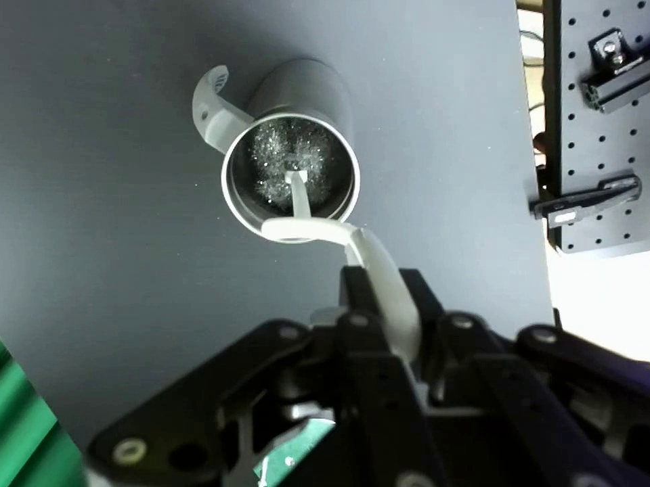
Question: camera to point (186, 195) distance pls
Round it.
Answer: 55 cm

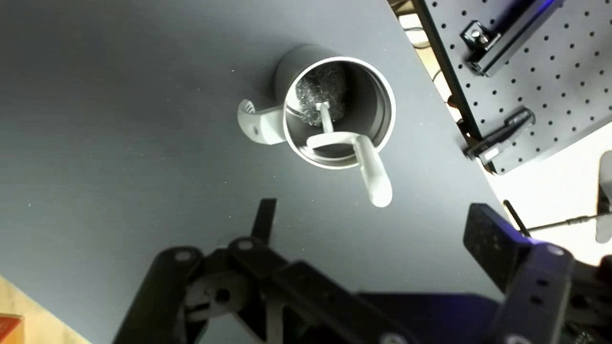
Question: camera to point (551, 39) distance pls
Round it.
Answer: 49 cm

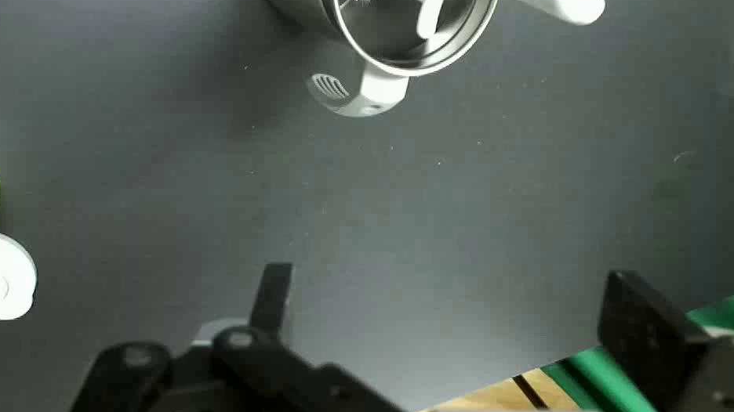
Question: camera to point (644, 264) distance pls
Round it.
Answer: 75 cm

